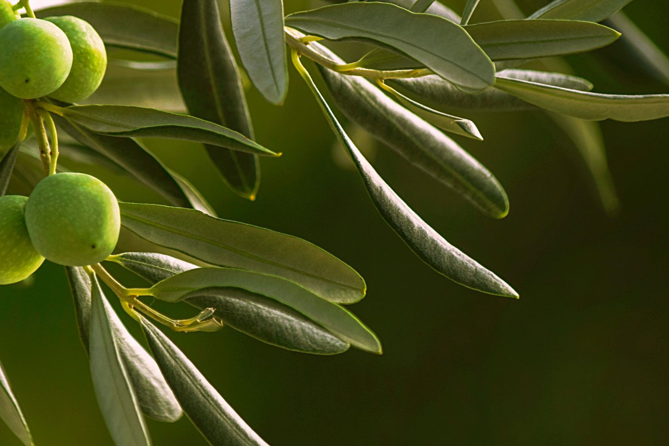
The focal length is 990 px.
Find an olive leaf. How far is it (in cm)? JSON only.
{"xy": [245, 248], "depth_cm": 20.8}
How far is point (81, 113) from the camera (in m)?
0.215
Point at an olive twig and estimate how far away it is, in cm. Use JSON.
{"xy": [138, 304], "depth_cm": 21.7}
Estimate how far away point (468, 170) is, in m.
0.244
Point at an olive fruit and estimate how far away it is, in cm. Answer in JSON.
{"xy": [73, 218], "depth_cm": 18.6}
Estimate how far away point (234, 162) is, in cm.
24.8
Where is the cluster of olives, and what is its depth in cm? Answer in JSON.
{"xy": [13, 60], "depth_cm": 19.2}
